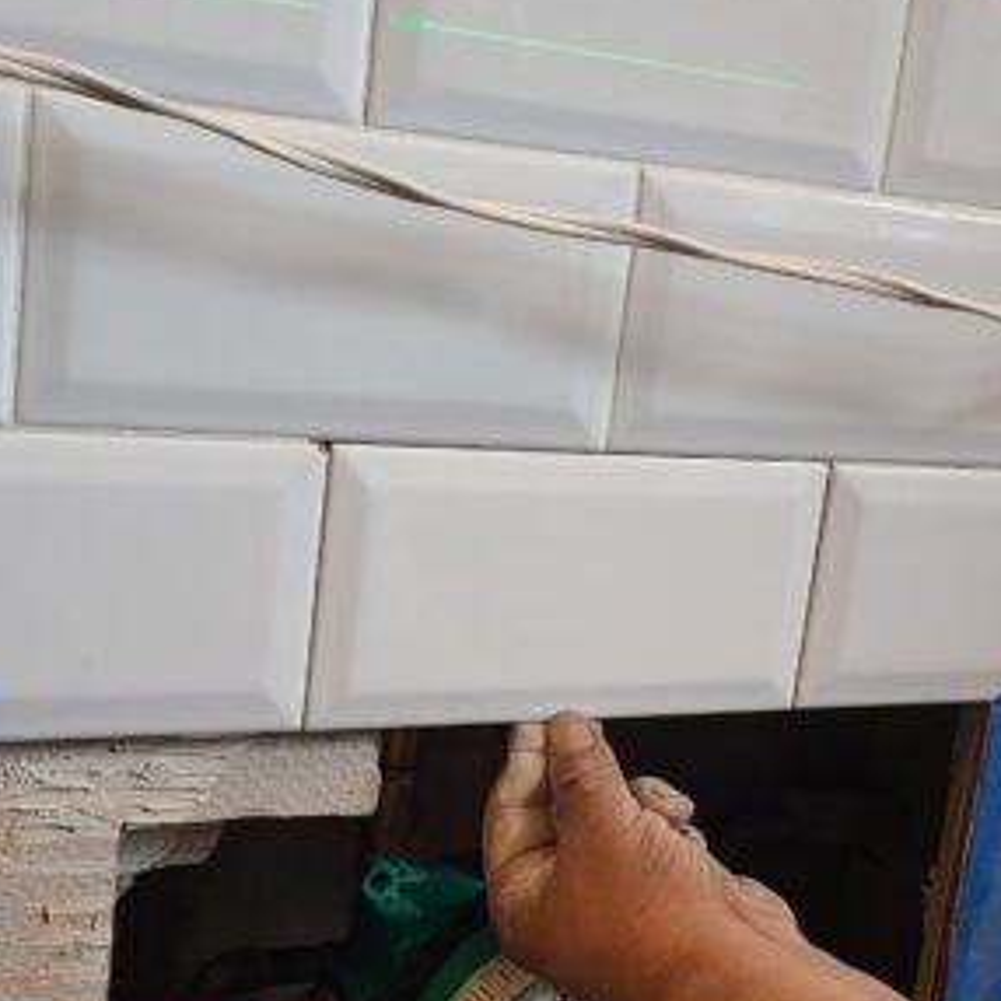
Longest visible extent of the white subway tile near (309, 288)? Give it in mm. ~195 millimetres
